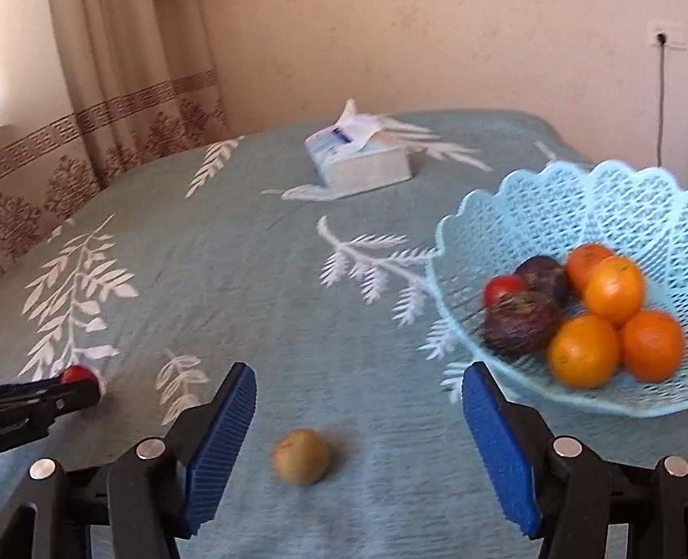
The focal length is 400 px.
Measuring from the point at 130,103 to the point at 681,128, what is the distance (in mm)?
1759

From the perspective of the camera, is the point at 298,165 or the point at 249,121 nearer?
the point at 298,165

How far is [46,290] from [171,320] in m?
0.23

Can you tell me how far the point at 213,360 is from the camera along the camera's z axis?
0.836ft

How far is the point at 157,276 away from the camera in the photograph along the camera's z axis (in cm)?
36.0

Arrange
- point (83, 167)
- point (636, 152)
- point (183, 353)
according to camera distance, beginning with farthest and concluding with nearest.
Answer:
point (636, 152) > point (83, 167) > point (183, 353)

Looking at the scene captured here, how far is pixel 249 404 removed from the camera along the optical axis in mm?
107

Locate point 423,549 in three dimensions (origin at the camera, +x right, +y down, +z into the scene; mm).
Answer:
(31, 110, 133)

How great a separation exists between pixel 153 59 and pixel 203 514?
100.3cm

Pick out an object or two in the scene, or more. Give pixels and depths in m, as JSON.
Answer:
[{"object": "red fruit", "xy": [77, 373], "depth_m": 0.218}, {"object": "small round brown fruit", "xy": [300, 455], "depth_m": 0.164}, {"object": "light blue lattice basket", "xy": [683, 209], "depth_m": 0.200}]

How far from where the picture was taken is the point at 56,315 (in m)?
0.34

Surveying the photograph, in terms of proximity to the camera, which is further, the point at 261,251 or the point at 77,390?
the point at 261,251

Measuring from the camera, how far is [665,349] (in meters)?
0.14

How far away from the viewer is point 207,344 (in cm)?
26.9

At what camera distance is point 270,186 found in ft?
1.59

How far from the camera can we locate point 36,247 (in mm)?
480

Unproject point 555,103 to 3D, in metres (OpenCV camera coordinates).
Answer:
(0.672, -0.559, 1.052)

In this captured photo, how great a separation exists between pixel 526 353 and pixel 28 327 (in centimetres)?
45.5
